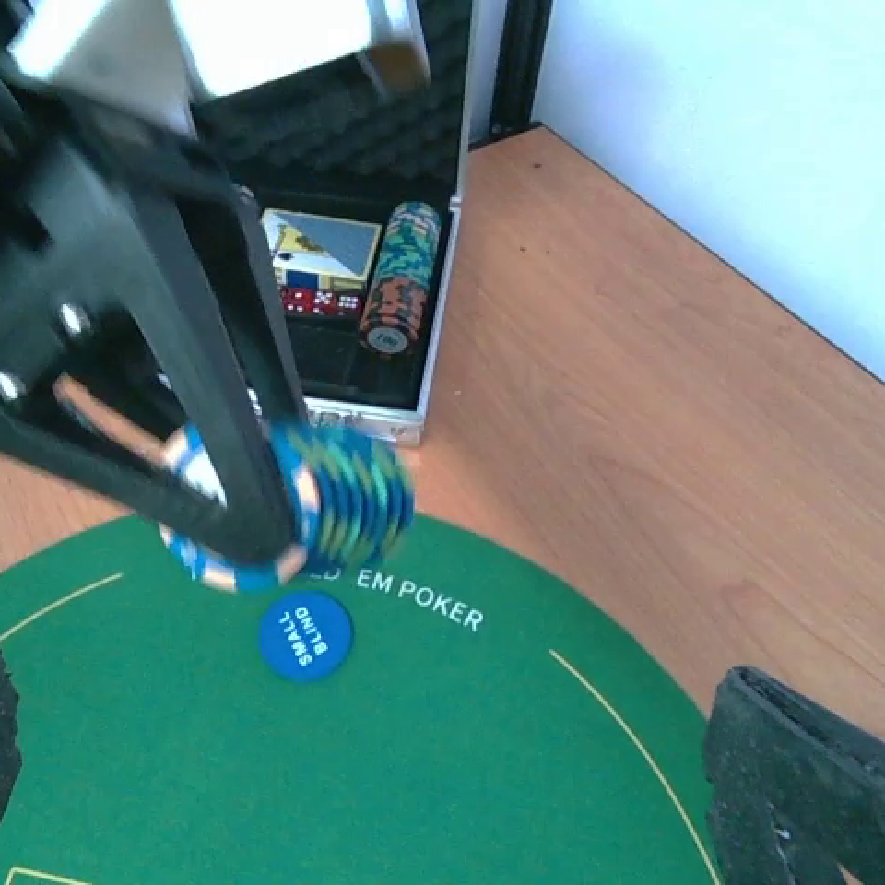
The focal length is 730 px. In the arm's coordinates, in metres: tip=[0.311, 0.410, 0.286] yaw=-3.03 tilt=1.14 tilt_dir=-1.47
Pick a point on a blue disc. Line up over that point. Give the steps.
Blue disc: pixel (306, 631)
Going straight down, the gripper lands: below the image
Gap right in the image: about -0.028 m
Gap up in the image: about 0.119 m
Image right, in the arm's axes = (cos(yaw), sin(yaw)) = (cos(-3.03), sin(-3.03)) = (-0.994, -0.111)
Image up, in the arm's axes = (-sin(yaw), cos(yaw)) = (0.111, -0.994)
Move = gap right * image right + gap up * image up = -0.028 * (-0.994, -0.111) + 0.119 * (0.111, -0.994) = (0.041, -0.115) m
Target = tip + move = (0.311, 0.410) + (0.041, -0.115) = (0.352, 0.295) m
Length of the move = sqrt(0.041^2 + (-0.115)^2) = 0.122 m
Lined up before the move (within 0.02 m)? 0.122 >= 0.02, so no
